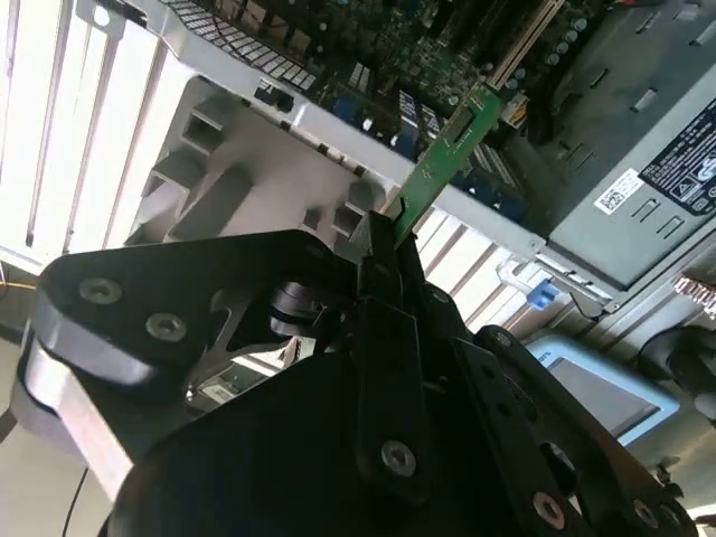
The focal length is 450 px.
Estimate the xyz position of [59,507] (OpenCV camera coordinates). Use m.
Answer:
(-1.018, 0.832, 1.505)

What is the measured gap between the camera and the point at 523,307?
494 millimetres

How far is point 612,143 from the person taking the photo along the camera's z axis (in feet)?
0.817

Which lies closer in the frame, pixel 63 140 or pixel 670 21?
pixel 670 21

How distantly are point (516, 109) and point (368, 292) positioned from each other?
29.1cm

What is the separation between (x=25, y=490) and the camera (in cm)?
148.3

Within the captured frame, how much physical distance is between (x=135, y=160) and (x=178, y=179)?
69 mm

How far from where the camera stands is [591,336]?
50.8 cm

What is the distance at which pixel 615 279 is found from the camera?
0.273 meters

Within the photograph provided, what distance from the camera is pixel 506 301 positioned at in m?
0.491

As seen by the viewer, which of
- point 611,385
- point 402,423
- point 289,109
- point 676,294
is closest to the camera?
point 402,423

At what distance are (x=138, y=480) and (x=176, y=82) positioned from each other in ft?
1.323

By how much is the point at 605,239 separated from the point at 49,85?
47.0cm

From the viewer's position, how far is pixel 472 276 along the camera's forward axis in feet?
1.565

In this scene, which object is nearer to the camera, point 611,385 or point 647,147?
point 647,147

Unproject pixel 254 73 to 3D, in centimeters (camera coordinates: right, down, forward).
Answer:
(-5.1, -9.6, 22.0)

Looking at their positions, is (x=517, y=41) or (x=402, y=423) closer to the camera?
(x=402, y=423)

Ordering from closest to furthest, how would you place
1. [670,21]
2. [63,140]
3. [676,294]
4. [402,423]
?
[402,423]
[670,21]
[63,140]
[676,294]

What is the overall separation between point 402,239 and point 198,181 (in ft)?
1.079

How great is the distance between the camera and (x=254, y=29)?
0.318 meters

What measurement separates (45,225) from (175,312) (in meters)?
0.512

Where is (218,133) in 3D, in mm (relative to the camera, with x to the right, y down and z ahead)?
(-126, -120, 405)

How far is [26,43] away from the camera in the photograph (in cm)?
37.8
